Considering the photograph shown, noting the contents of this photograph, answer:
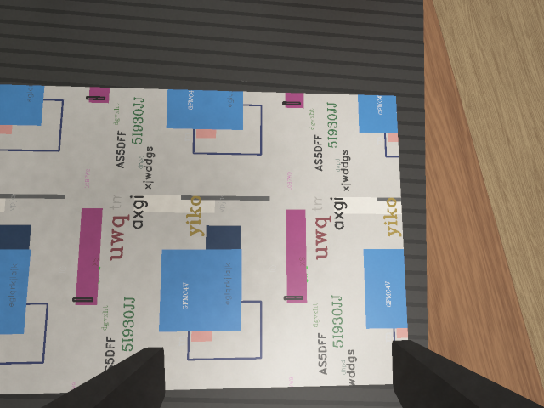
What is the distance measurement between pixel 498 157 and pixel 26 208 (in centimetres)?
133.4

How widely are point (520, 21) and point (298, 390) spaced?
5.021 feet

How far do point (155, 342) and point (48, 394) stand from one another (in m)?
0.074

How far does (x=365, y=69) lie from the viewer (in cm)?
31.5

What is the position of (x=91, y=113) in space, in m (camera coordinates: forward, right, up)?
(0.294, -0.130, 0.065)

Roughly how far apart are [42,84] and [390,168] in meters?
0.261

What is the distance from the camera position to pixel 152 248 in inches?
11.14

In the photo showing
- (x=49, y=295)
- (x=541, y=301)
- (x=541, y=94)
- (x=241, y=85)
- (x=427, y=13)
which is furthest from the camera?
(x=541, y=94)

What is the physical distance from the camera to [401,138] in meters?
0.309

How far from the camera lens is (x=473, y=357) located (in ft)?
0.954

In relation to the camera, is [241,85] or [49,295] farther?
[241,85]

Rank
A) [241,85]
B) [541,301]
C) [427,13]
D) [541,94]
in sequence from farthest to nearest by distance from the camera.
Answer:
[541,94] > [541,301] > [427,13] > [241,85]

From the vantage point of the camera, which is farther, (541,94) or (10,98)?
(541,94)

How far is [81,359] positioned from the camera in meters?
0.269

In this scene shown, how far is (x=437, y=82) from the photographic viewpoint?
1.051 ft

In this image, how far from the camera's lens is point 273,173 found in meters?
0.297

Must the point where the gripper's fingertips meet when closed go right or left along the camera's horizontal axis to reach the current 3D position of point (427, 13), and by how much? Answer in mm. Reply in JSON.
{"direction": "right", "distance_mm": 123}

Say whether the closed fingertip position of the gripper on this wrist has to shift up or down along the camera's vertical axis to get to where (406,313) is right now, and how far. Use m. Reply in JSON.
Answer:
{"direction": "down", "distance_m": 0.024}

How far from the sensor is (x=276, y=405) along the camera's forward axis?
274 mm

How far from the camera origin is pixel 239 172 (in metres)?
0.296

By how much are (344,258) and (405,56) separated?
166 millimetres

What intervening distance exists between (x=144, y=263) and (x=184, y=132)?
0.097 m

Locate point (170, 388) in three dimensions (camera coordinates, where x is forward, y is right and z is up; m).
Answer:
(0.271, -0.067, -0.123)

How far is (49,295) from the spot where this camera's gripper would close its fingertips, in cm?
20.6

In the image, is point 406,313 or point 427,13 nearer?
point 406,313

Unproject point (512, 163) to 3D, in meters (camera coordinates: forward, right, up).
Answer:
(1.276, 0.754, 0.126)

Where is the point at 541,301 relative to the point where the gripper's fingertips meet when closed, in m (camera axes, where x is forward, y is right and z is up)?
(1.085, 0.804, -0.237)
